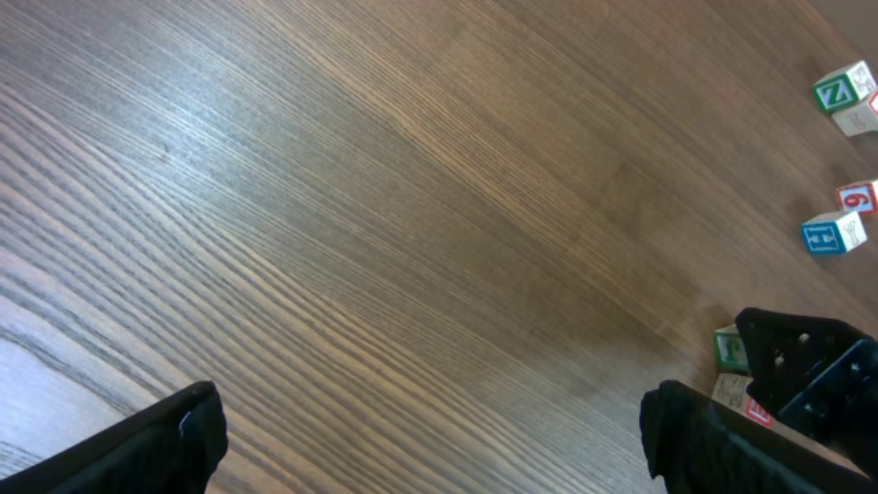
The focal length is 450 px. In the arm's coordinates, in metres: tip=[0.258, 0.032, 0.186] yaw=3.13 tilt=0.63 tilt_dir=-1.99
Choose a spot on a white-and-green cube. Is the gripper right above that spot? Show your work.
White-and-green cube: pixel (727, 338)
Spot straight below the gripper: (351, 333)
Gap right in the image ≈ 0.298 m
Gap up in the image ≈ -0.007 m
Image right, in the arm's axes = (cos(yaw), sin(yaw)) = (cos(3.13), sin(3.13)) = (-1.000, 0.012)
Image up, in the arm's axes = (-sin(yaw), cos(yaw)) = (-0.012, -1.000)
Move = gap right · image right + gap up · image up = 0.298 · (-1.000, 0.012) + (-0.007) · (-0.012, -1.000) = (-0.298, 0.011) m
New position = tip + move = (0.258, 0.032) + (-0.298, 0.011) = (-0.040, 0.043) m
Length of the move = √((-0.298)² + 0.011²) = 0.298 m
Lined up (within 0.02 m)? 0.298 ≥ 0.02, so no
